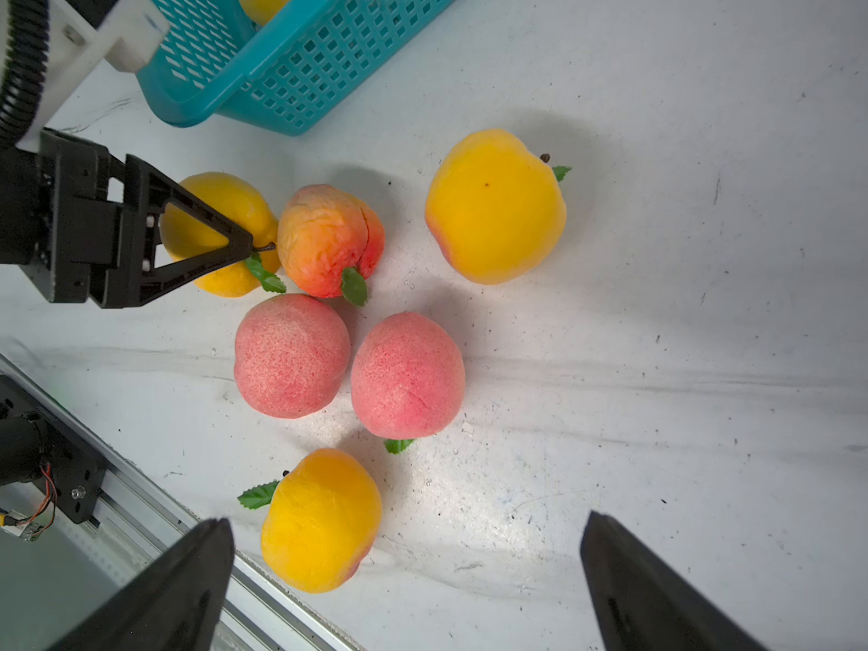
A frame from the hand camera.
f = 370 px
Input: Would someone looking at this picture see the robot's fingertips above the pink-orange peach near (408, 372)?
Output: No.
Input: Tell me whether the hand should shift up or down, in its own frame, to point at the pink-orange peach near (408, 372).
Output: In gripper coordinates, the vertical direction toward the pink-orange peach near (408, 372) is down.
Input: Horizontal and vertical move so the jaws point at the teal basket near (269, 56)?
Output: Move 7.2 centimeters to the left and 12.1 centimeters up to align with the teal basket.
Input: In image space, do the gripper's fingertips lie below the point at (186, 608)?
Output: No.
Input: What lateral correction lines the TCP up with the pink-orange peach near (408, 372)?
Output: Roughly 0.1 centimeters to the right.
